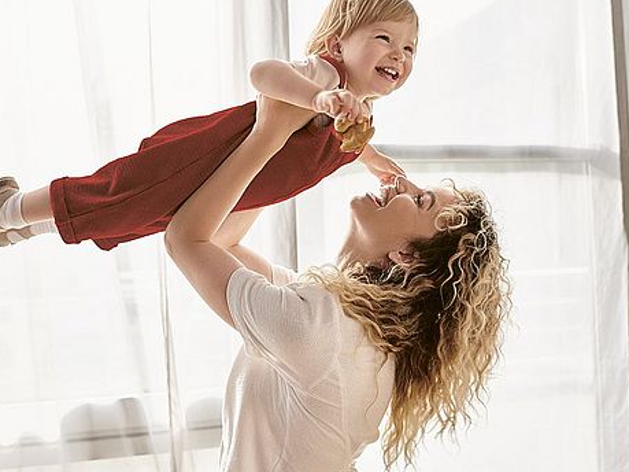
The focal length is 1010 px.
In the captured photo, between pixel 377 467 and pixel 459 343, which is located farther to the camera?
pixel 377 467

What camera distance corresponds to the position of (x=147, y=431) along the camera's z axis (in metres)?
2.00

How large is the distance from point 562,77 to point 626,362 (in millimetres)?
661

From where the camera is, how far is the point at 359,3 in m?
1.44

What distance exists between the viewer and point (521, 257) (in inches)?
91.6

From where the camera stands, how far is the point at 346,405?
1484 millimetres

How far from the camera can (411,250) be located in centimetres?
156

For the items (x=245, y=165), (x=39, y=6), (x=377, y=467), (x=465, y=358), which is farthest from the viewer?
(x=377, y=467)

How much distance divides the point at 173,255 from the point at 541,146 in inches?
45.6

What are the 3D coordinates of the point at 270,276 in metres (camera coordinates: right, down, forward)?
(-0.07, 0.07, 1.69)

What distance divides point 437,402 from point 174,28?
0.91 meters

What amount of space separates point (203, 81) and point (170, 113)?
93mm

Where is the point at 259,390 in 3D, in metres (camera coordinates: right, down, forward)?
(-0.08, 0.23, 1.54)

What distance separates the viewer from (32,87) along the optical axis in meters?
1.91

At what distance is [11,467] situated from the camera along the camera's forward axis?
75.3 inches

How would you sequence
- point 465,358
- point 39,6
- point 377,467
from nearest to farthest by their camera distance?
point 465,358
point 39,6
point 377,467

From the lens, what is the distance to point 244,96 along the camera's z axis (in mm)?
2034

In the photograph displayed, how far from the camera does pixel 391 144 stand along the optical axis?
7.32ft

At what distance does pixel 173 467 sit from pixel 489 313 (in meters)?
0.75

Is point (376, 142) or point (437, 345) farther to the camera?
point (376, 142)

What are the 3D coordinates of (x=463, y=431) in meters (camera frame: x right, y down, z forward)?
(0.34, 0.44, 2.30)

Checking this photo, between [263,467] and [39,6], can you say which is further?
[39,6]

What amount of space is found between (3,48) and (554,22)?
119 centimetres
